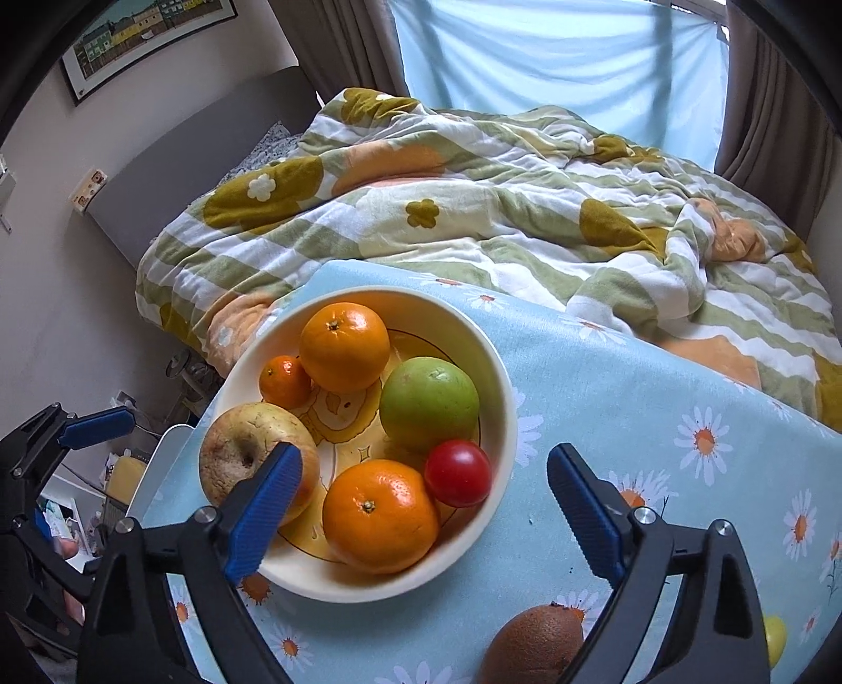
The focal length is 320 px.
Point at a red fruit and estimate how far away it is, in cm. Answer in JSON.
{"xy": [458, 474], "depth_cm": 13.5}
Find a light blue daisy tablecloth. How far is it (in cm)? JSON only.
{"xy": [632, 395], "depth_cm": 17.8}
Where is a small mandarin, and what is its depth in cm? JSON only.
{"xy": [284, 382], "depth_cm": 19.5}
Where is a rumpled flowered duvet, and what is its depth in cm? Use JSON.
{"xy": [474, 211], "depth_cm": 54.4}
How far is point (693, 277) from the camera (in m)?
0.348
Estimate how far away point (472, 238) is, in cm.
55.5
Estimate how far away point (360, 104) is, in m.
0.714
